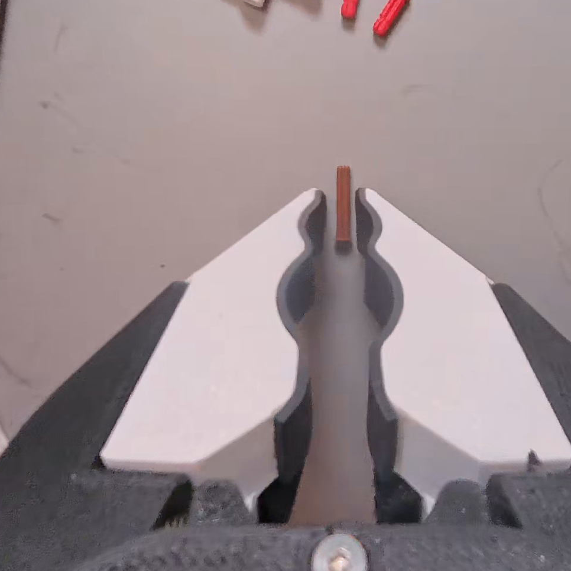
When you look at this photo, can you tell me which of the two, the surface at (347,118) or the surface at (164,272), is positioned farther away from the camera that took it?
The surface at (164,272).
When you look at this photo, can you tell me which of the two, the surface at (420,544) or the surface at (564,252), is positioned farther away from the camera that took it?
The surface at (564,252).
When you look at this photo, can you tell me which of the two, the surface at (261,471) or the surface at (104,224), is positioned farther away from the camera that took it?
The surface at (104,224).
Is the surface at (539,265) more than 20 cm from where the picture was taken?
No.
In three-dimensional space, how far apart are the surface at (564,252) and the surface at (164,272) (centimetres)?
13.5 cm.
